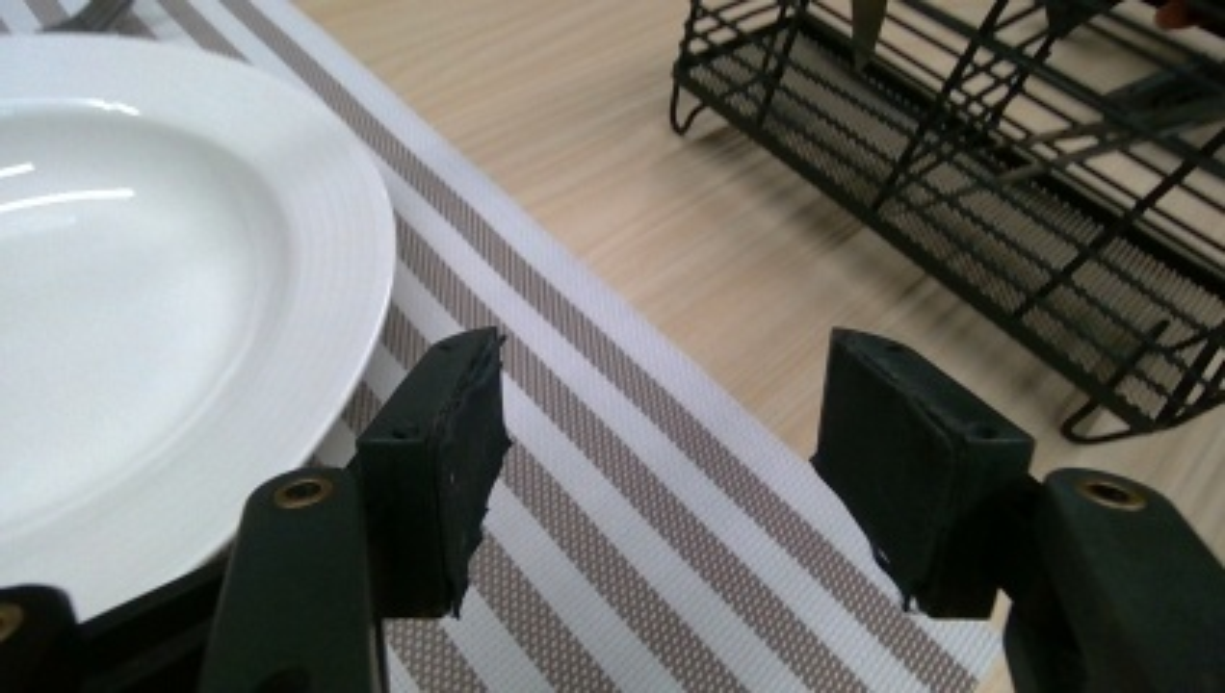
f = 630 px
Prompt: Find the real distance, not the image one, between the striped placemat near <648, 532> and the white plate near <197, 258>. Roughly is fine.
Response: A straight line from the striped placemat near <648, 532> to the white plate near <197, 258> would be 165 millimeters long.

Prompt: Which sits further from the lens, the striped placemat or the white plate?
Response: In terms of distance to the camera, between the white plate and the striped placemat the larger belongs to the white plate.

